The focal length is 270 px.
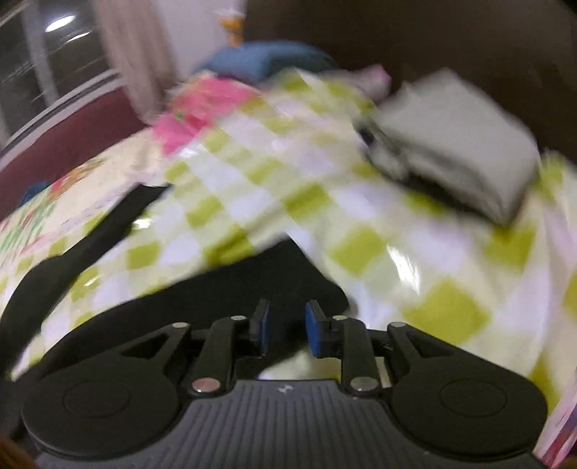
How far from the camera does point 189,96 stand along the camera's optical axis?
735mm

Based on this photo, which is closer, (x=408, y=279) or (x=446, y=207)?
(x=408, y=279)

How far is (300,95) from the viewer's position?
49.3cm

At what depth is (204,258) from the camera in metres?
0.31

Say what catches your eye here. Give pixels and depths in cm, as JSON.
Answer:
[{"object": "pants", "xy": [252, 285], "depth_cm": 24.2}]

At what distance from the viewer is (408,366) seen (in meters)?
0.06

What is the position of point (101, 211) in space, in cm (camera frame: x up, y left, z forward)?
(7.1, 41.4, 49.2)

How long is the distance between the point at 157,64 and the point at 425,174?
2.07 m

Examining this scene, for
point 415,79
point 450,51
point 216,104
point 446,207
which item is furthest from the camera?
point 216,104

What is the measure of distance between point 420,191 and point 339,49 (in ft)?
1.97

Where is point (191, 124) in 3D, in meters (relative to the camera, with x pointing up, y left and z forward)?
(0.316, 0.254, 0.630)

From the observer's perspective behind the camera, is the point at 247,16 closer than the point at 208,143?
No

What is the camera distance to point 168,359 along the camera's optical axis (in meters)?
0.07

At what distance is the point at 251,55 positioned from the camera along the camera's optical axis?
1.677 feet

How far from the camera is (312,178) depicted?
1.133 feet

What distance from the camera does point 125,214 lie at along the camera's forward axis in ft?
1.44

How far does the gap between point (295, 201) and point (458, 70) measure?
0.47 m

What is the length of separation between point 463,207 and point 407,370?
0.26 m
